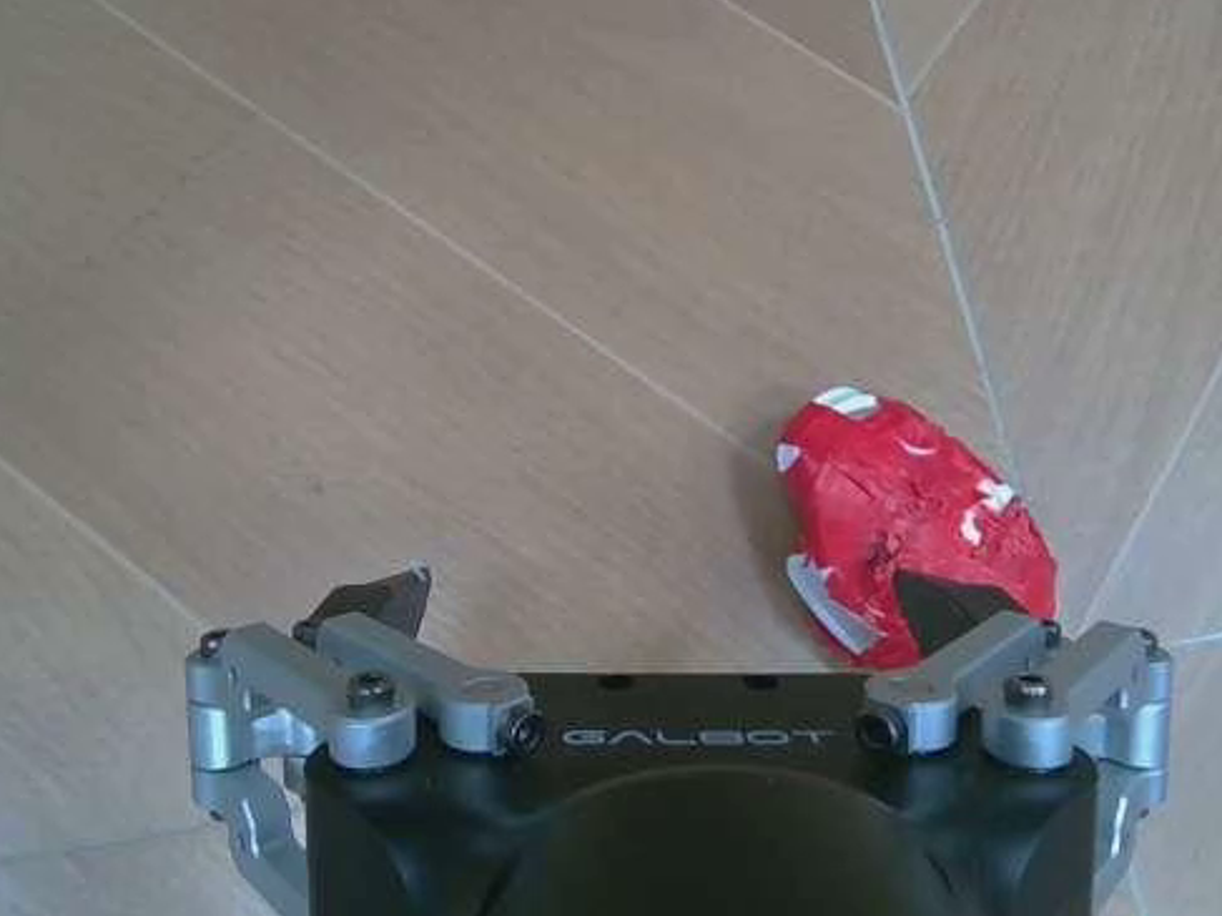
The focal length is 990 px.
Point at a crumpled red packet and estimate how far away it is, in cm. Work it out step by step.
Location: (912, 515)
Endpoints: (794, 551), (1007, 484)
Span in pixels = sqrt((1007 - 794)^2 + (551 - 484)^2) = 223 px
Physical span ≈ 6.5 cm
Distance = focal length * physical span / span in pixels = 990 * 6.5 / 223 = 28.9 cm
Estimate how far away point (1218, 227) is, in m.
0.356
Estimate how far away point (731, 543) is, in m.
0.309
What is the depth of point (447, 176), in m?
0.343
